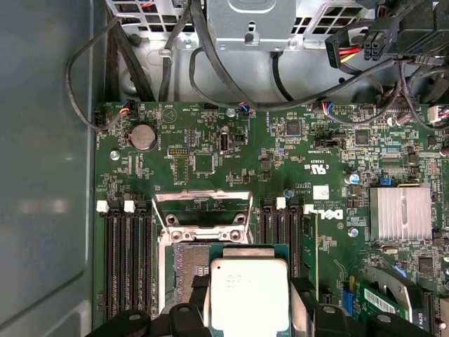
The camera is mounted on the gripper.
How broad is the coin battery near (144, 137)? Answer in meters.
About 0.023 m.
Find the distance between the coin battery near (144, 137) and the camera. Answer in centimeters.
About 22.1 cm.
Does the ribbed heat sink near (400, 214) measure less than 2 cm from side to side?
No.
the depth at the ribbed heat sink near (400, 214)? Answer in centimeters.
About 21.7 cm.
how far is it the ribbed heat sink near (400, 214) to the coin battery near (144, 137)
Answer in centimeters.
About 21.2 cm.
